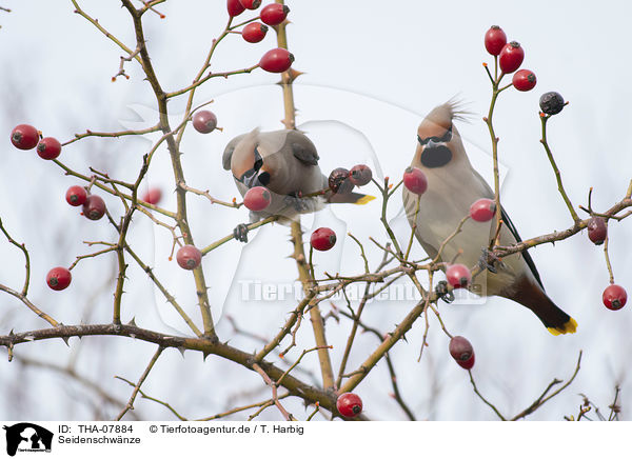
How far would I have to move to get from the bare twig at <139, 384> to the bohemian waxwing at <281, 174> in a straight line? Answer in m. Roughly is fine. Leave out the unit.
0.18
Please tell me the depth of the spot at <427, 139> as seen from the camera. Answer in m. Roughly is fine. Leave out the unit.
0.75
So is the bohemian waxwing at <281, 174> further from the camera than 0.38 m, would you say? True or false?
True.
